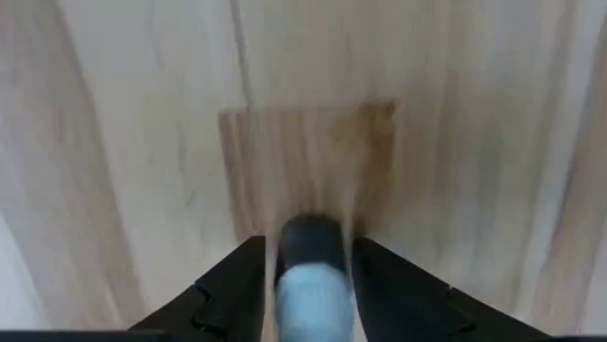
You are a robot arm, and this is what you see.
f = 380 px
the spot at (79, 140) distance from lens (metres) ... 0.098
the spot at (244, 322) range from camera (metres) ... 0.068
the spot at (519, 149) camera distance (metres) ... 0.099
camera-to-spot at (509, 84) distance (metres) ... 0.094
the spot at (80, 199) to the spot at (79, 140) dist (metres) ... 0.017
